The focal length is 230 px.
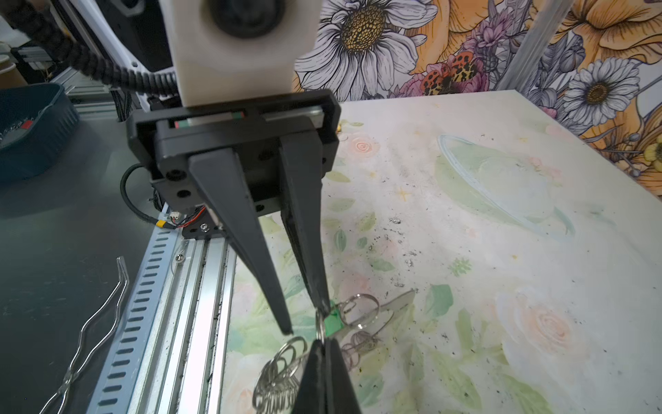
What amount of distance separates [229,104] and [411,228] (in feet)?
1.03

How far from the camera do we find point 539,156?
1.546 feet

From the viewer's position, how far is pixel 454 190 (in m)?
0.41

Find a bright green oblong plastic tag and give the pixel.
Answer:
[333, 322]

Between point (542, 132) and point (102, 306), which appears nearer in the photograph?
point (102, 306)

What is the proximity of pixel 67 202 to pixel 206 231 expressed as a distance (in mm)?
265

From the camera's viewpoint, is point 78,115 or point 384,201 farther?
point 78,115

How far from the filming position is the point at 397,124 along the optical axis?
537 millimetres

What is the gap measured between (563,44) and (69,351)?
104.2cm

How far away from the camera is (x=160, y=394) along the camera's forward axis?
9.42 inches

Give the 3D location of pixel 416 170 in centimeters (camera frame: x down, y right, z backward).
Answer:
(-8.1, 17.6, -44.3)

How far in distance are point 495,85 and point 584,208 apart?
0.45 meters

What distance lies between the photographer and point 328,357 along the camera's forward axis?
0.259 ft

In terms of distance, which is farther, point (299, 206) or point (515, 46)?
point (515, 46)

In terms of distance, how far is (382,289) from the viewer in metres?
0.30

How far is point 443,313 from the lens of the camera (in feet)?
0.94

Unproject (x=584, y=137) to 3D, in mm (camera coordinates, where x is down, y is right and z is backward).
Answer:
(-171, 596, -530)

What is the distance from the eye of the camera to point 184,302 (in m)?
0.30
